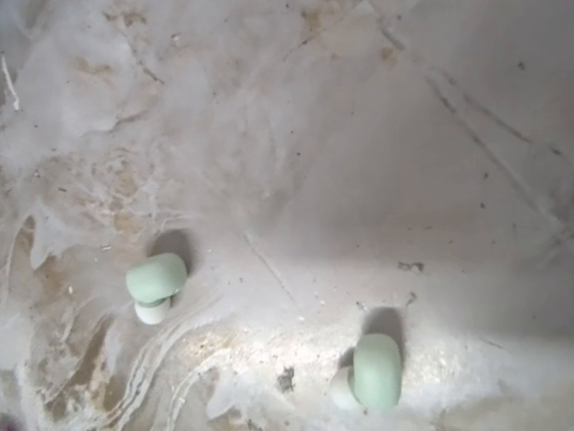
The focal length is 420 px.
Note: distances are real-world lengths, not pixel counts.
Work out how far pixel (524, 279) is from pixel (480, 183). A rough figure will do. Tell me briefly.
approx 0.03 metres
Does the gap between the lens and pixel (39, 212) exceed 0.084 metres?
yes
what's the real distance pixel (475, 217) to pixel (39, 212)
A rough figure will do. Tell me briefly.
About 0.16 metres, straight-line.
From the camera, how far is pixel (475, 217)? A rough figure will do. Answer in a sentence.
The depth is 0.12 metres.
